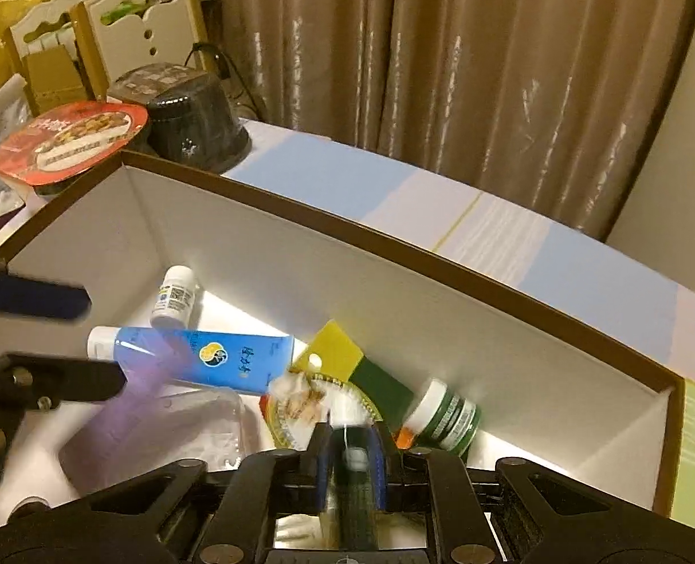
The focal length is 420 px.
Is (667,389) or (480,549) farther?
(667,389)

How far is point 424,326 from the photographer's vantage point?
0.669 feet

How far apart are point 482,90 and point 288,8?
679 millimetres

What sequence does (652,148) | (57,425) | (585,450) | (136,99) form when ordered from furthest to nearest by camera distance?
(652,148) > (136,99) > (57,425) > (585,450)

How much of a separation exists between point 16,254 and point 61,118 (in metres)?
0.241

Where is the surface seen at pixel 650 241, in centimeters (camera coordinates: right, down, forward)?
(62.7, -10.2, 72.9)

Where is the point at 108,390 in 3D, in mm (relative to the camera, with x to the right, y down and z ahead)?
(-91, 39, 140)

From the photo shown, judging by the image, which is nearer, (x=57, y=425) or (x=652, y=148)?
(x=57, y=425)

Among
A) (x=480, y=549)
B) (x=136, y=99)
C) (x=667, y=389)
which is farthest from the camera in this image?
(x=136, y=99)

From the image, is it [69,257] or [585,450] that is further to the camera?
[69,257]

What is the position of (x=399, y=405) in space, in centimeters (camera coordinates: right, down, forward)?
(3.0, 7.0, 23.5)

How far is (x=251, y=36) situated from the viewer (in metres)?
1.346

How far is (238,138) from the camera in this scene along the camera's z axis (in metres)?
0.434

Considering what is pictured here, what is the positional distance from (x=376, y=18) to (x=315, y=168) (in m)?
0.959

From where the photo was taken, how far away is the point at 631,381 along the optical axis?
0.151m

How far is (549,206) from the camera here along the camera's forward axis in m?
1.263

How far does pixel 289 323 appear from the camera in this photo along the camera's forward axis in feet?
0.896

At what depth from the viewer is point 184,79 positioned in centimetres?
38.9

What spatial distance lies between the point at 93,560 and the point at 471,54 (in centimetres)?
132.1

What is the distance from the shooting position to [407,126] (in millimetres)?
1349

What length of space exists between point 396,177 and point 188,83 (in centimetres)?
23.4

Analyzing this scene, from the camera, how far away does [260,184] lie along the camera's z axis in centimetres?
41.1

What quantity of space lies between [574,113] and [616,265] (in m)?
0.906
